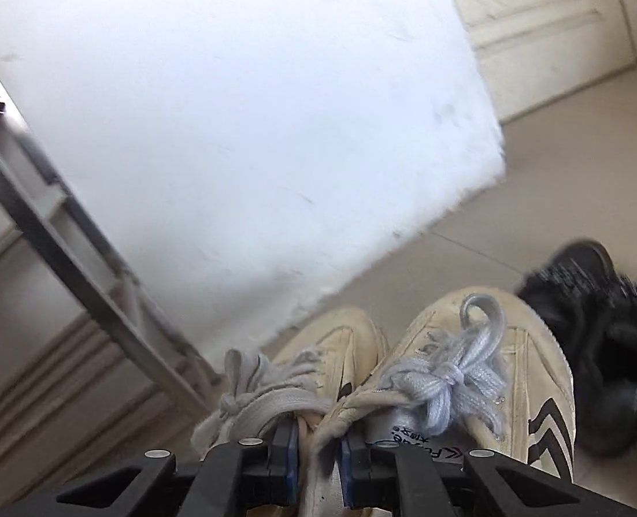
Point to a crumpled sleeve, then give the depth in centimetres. no crumpled sleeve visible
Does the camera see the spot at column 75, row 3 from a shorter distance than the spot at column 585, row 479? no
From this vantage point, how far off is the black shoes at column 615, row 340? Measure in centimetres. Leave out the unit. 27.3
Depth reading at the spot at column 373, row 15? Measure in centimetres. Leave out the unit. 53.1
